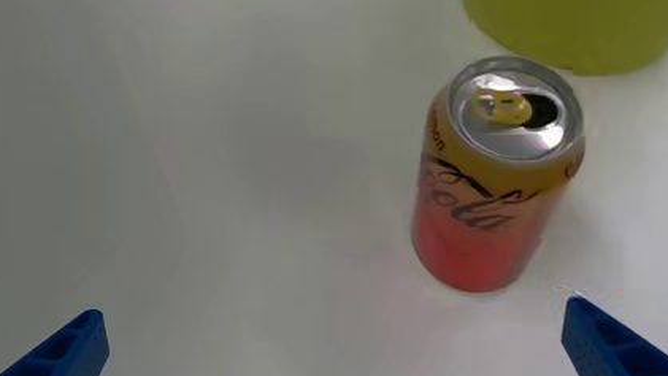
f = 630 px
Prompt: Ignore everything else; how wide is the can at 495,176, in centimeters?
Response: About 6.2cm.

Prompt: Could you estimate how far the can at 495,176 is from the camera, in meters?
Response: About 0.242m.

